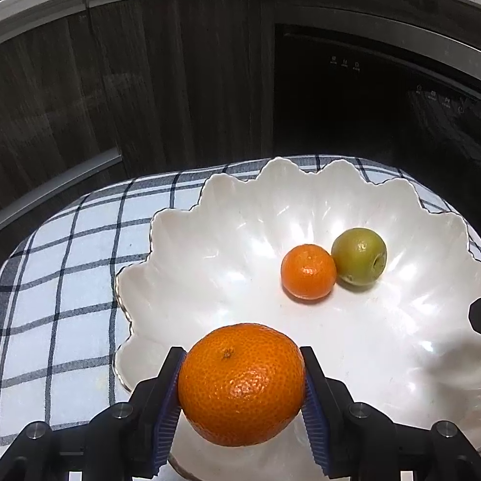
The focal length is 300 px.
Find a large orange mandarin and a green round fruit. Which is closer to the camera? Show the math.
Large orange mandarin: pixel (240, 385), depth ~ 8.4 cm
Green round fruit: pixel (359, 256), depth ~ 21.9 cm
Compare the depths: 8.4 < 21.9
Closer: large orange mandarin
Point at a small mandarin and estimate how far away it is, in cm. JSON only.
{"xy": [308, 272], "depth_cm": 21.9}
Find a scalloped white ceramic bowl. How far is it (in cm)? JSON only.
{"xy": [341, 201], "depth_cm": 26.4}
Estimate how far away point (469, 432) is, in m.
0.12
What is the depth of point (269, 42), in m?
0.54
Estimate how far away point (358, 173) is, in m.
0.26
